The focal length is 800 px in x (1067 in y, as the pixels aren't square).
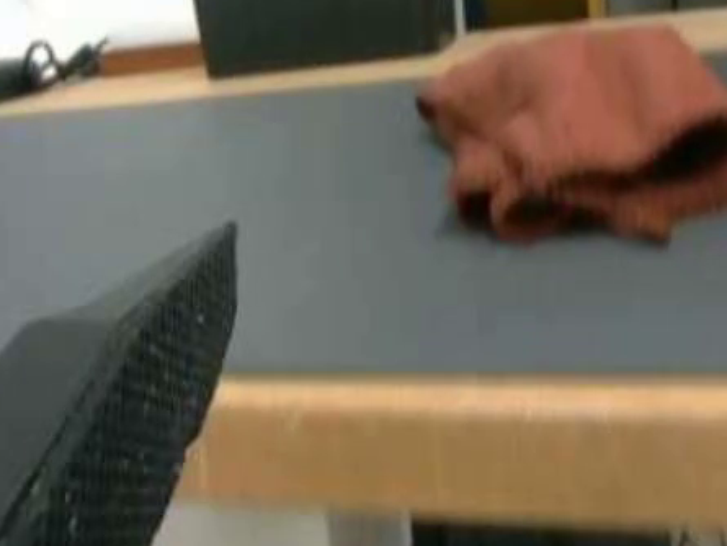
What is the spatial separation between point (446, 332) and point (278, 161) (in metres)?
0.22

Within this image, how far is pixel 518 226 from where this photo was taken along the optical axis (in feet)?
0.86

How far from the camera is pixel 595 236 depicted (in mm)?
253

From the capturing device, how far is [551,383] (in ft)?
0.60

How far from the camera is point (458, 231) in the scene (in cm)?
28.0

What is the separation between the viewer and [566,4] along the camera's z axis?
2.29 meters

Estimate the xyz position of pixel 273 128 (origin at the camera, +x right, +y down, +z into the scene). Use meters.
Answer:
(-0.052, -0.068, 0.508)

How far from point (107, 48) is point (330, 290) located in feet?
2.62

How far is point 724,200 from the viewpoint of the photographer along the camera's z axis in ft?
0.83

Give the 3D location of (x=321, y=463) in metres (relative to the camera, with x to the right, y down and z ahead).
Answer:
(-0.009, 0.035, 0.204)

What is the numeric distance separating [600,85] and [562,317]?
0.11m

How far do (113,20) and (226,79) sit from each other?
0.31 metres

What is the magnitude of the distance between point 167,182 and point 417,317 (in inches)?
8.86

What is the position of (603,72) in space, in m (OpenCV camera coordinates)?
(0.095, -0.059, 0.300)

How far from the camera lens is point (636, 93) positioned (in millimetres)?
274

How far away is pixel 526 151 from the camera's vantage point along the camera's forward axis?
10.37 inches

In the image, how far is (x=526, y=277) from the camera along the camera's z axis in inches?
9.29

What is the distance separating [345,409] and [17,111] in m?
0.65
